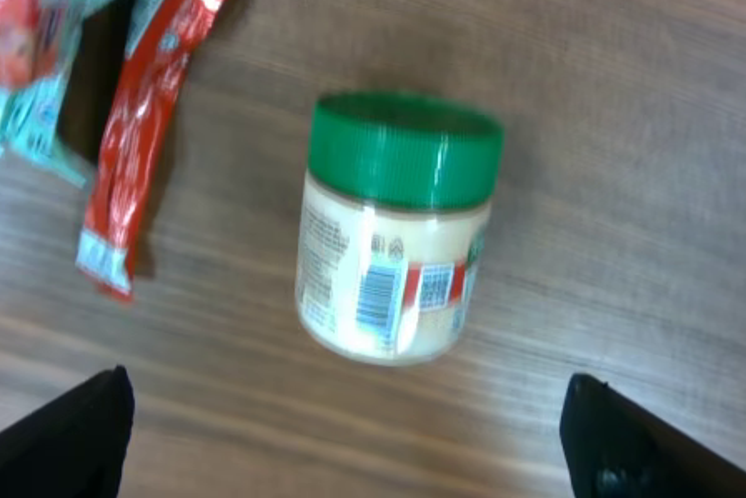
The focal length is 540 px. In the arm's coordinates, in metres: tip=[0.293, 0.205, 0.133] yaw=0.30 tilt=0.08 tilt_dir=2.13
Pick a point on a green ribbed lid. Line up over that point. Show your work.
Green ribbed lid: at (405, 149)
Going straight down, the gripper lands at: (352, 223)
Offset right in the image ≈ 0.016 m
Offset up in the image ≈ 0.024 m
Image right, in the arm's axes = (cos(yaw), sin(yaw)) = (cos(0.30), sin(0.30)) = (0.955, 0.296)
Image up, in the arm's axes = (-sin(yaw), cos(yaw)) = (-0.296, 0.955)
Move = offset right * image right + offset up * image up = 0.016 * (0.955, 0.296) + 0.024 * (-0.296, 0.955) = (0.008, 0.028) m
Target = tip + move = (0.293, 0.205) + (0.008, 0.028) = (0.301, 0.233) m
Distance to move = sqrt(0.008^2 + 0.028^2) = 0.029 m
Lined up to begin with (within 0.02 m)? 0.029 >= 0.02, so no
